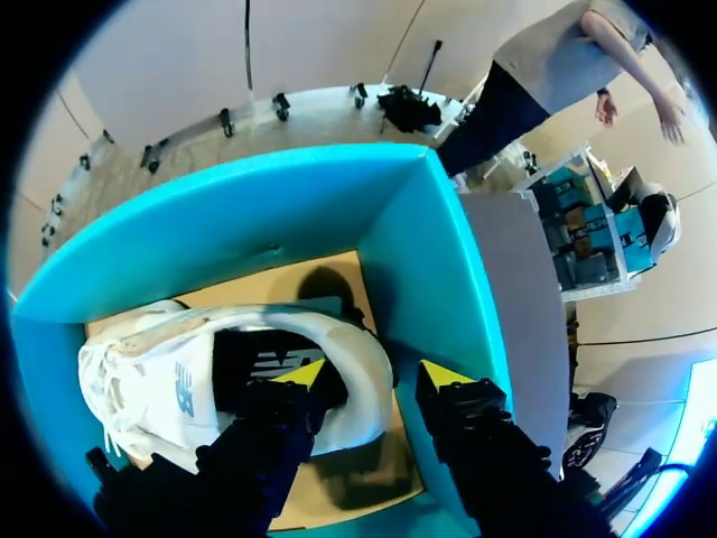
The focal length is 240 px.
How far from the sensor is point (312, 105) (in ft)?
3.684

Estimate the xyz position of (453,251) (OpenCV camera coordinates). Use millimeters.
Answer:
(30, -9, 87)

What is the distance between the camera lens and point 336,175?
8.4 cm

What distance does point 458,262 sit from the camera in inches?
3.35

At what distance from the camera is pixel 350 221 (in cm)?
13.8

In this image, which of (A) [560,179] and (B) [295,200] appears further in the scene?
(A) [560,179]

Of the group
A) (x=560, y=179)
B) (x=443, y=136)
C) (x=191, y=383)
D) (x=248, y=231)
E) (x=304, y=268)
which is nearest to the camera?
(x=191, y=383)

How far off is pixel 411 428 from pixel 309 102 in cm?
158.4

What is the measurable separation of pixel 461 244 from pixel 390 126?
4.850 feet

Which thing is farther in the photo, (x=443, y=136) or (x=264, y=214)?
(x=443, y=136)

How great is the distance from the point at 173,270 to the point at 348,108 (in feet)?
4.911

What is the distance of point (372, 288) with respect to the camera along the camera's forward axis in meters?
0.190

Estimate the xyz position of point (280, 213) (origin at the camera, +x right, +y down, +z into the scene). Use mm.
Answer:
(-43, -29, 101)

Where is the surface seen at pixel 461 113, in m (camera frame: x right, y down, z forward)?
(0.671, -1.252, 1.424)

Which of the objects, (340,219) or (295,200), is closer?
(295,200)

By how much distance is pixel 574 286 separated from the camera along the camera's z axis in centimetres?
99.0

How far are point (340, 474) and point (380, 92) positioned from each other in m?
1.768

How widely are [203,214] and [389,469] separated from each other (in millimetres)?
258

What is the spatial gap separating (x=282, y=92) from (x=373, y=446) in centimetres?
149.8

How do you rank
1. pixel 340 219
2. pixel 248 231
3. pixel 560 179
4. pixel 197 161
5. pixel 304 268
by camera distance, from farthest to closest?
pixel 560 179 > pixel 197 161 > pixel 304 268 > pixel 340 219 > pixel 248 231

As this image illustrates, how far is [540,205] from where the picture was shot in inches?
45.75

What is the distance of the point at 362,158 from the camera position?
0.078 meters

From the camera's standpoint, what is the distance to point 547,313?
286mm
